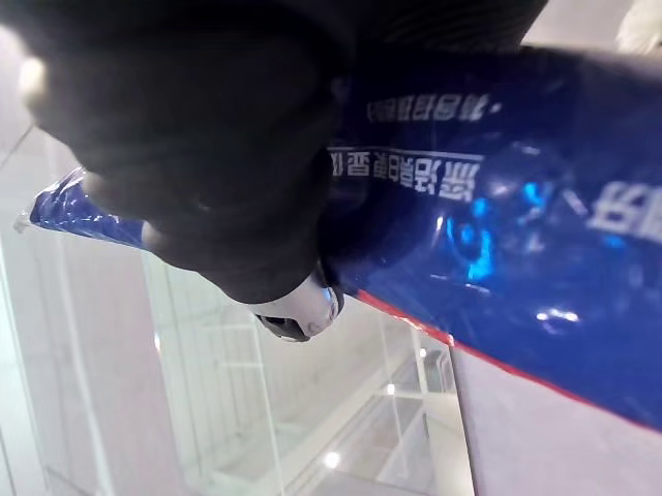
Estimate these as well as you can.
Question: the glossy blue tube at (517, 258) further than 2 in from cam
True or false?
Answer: True.

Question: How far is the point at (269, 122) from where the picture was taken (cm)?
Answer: Maybe 5.1 cm.

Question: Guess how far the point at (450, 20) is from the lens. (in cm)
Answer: About 6.3 cm.

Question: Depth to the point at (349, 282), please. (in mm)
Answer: That's 97 mm.

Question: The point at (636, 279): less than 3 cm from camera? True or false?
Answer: False.

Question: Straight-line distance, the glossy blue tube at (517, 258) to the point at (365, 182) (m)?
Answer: Somewhere around 0.040 m.

